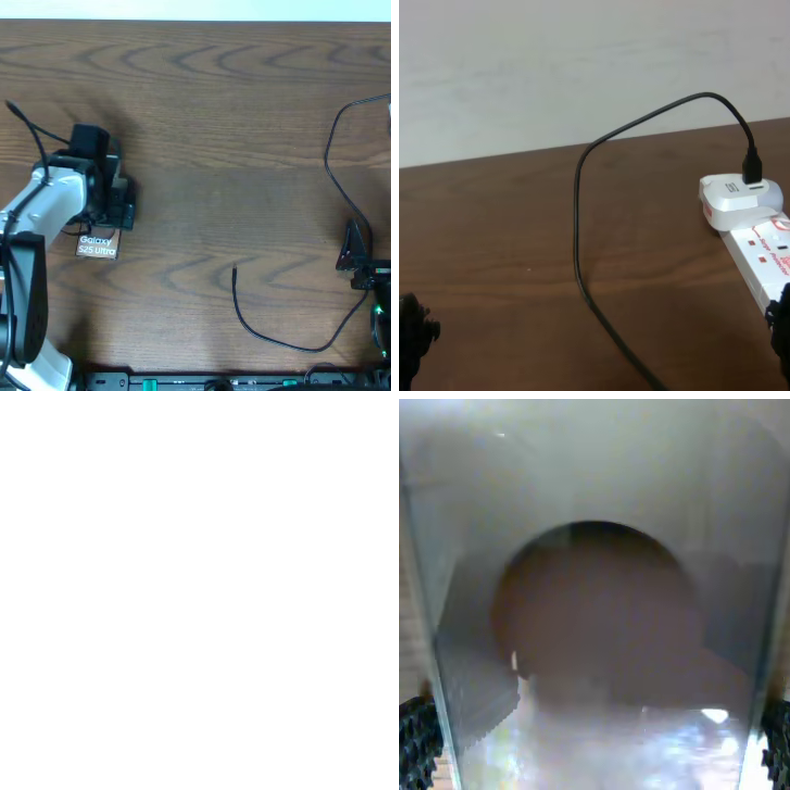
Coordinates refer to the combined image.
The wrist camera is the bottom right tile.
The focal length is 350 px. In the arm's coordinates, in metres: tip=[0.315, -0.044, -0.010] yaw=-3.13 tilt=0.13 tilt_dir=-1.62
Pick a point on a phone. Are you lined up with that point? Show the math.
Phone: pixel (599, 617)
Going straight down, the gripper lands at: (607, 719)
Offset right in the picture: about -0.003 m
Offset up in the picture: about 0.030 m
Picture right, in the arm's axes = (cos(yaw), sin(yaw)) = (cos(-3.13), sin(-3.13)) = (-1.000, -0.012)
Picture up, in the arm's axes = (-sin(yaw), cos(yaw)) = (0.012, -1.000)
Move = offset right * picture right + offset up * picture up = -0.003 * (-1.000, -0.012) + 0.030 * (0.012, -1.000) = (0.003, -0.030) m
Goal = tip + move = (0.315, -0.044) + (0.003, -0.030) = (0.318, -0.074) m
Distance to move = sqrt(0.003^2 + (-0.030)^2) = 0.030 m
Lined up (within 0.02 m)? 0.030 >= 0.02, so no
